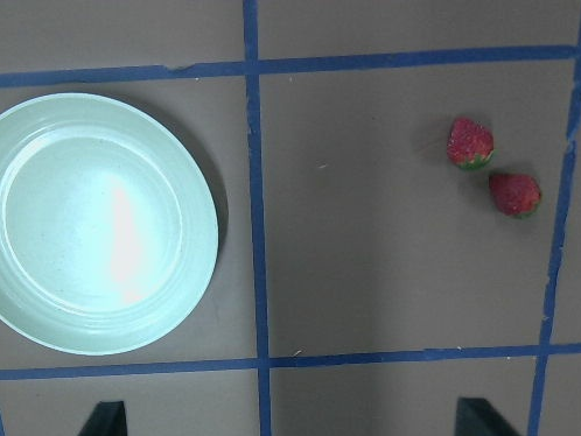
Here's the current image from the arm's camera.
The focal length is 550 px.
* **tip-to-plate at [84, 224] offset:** Left 5.8 inches / up 1.0 inches / forward 10.7 inches
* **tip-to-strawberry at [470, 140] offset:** Right 5.5 inches / up 3.4 inches / forward 10.0 inches
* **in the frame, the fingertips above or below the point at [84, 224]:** Below
